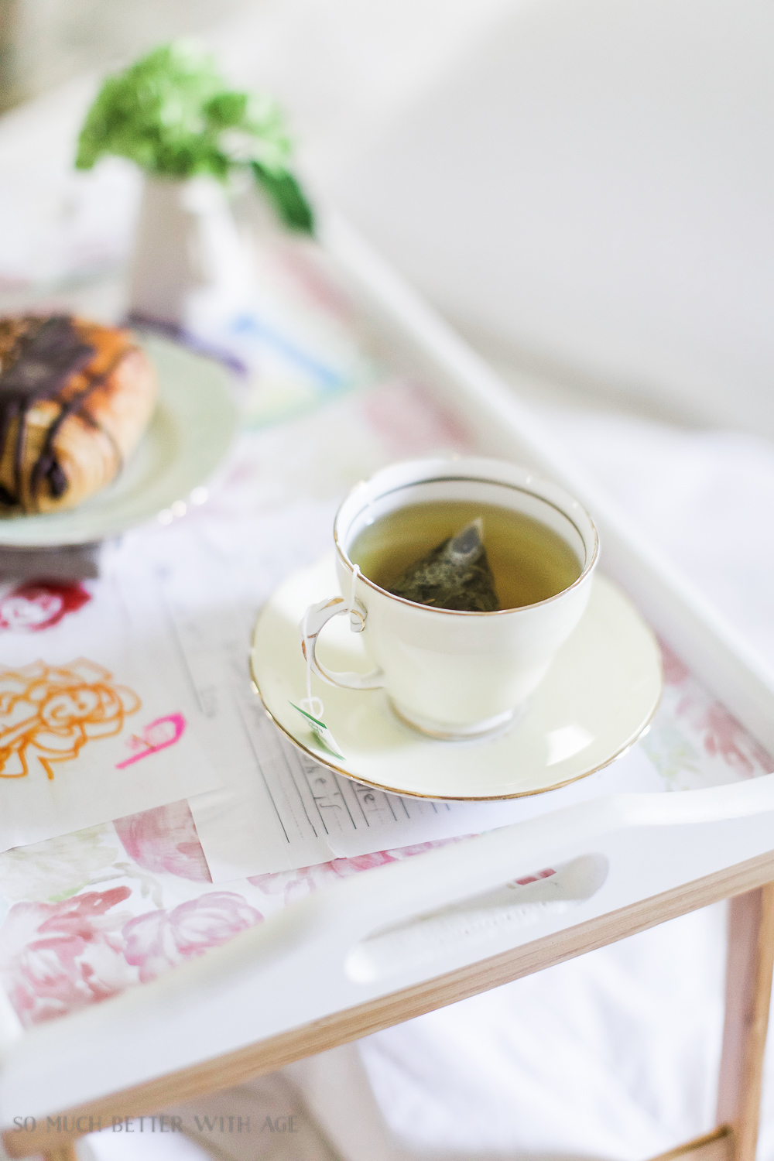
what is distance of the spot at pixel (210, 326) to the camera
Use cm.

71.7 cm

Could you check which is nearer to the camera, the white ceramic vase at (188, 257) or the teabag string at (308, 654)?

the teabag string

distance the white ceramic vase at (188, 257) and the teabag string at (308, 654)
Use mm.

329 mm

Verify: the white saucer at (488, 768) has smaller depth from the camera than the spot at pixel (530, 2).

yes

